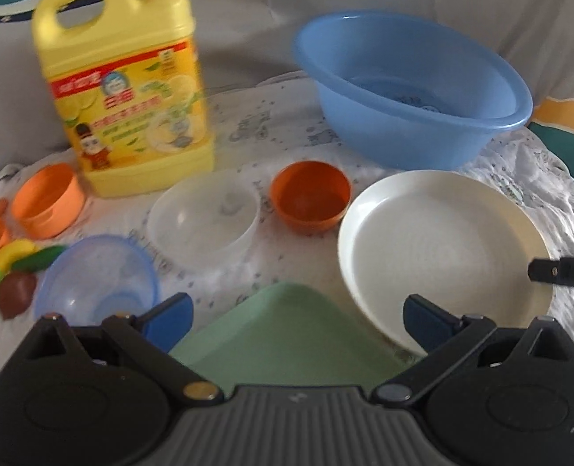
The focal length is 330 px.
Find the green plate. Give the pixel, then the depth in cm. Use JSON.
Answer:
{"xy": [285, 330], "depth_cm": 22.4}

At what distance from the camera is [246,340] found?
221 mm

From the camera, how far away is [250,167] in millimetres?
335

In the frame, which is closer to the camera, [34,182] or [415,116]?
[415,116]

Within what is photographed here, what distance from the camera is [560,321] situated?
19.8cm

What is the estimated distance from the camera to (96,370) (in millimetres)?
62

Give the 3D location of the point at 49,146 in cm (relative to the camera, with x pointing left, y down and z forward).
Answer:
(36.9, -12.8, 39.9)

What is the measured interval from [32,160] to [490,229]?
0.625 m

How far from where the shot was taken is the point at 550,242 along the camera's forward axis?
0.250 meters

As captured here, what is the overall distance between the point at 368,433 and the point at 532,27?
60.8 centimetres

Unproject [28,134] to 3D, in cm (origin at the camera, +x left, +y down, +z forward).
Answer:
(40.1, -14.5, 37.5)

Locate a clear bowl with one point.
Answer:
(204, 215)

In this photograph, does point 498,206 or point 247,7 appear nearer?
point 498,206

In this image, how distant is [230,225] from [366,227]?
0.119 meters

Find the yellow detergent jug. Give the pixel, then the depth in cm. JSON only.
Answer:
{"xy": [125, 92], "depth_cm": 24.3}

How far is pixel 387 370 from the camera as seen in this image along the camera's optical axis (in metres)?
0.194

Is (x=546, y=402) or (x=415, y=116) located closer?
(x=546, y=402)

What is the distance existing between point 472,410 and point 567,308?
0.259 meters

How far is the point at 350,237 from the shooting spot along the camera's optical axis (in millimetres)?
267

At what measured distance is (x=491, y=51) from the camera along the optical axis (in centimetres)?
32.4
